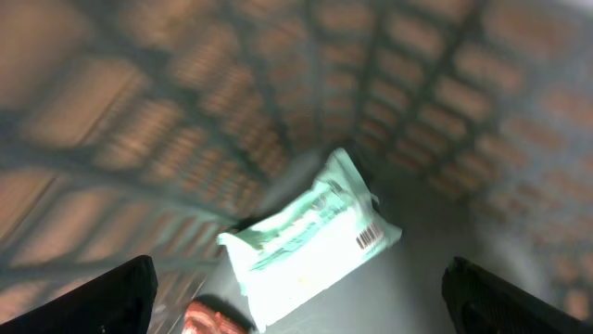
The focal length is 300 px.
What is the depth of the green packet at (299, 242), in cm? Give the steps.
True size ≈ 12.5 cm
Opposite edges: (241, 284), (370, 193)
Size in the image = sqrt((370 - 241)^2 + (284 - 193)^2) = 158 px
Distance = focal length * true size / size in the image = 300 * 12.5 / 158 = 23.7 cm
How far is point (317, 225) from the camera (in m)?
0.242
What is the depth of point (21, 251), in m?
0.109
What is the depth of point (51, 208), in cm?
10.8
